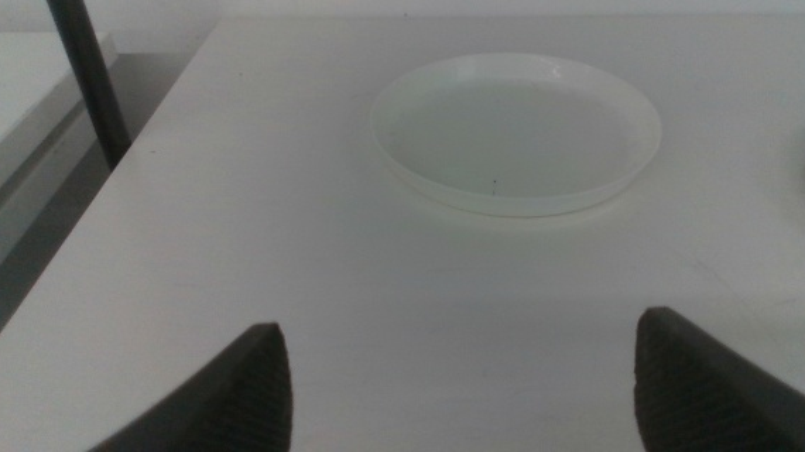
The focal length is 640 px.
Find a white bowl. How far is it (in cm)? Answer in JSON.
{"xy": [519, 134], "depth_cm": 42.0}
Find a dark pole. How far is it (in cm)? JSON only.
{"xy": [95, 82], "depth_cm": 39.1}
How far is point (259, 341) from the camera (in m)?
0.10
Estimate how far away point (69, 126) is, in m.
0.49
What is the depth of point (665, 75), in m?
0.50
